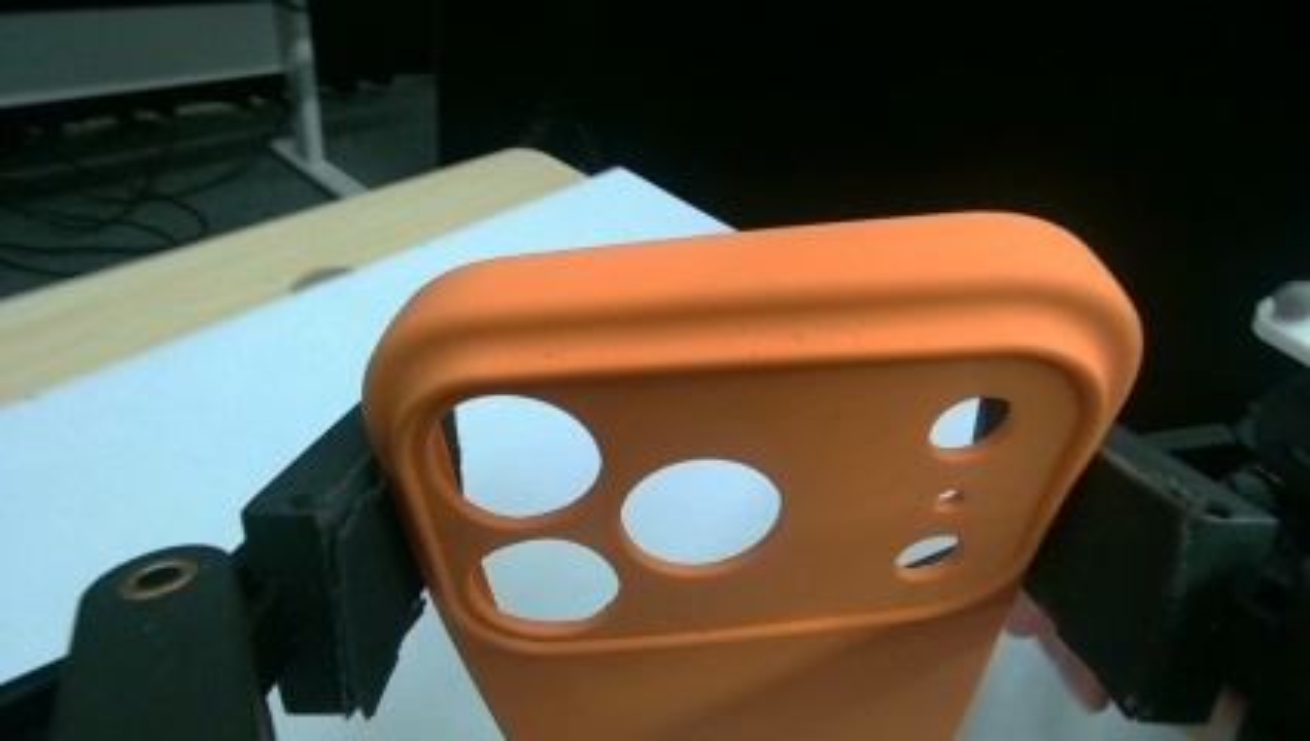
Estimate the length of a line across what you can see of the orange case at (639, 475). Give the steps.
Actual size ≈ 7.0 cm
Opposite edges: (393, 475), (1073, 475)
Size in the image = 1073 − 393 = 680 px
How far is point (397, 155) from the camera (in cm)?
182.4
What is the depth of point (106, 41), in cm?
124.3
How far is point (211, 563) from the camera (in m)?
0.063
